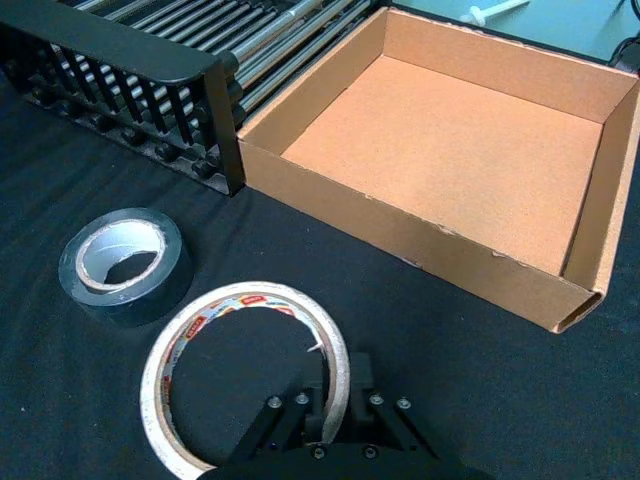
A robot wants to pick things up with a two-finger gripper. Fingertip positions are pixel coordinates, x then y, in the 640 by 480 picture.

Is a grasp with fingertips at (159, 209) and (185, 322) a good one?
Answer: No

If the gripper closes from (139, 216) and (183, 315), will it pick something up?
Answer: No

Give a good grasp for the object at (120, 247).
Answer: [[64, 315], [206, 262]]

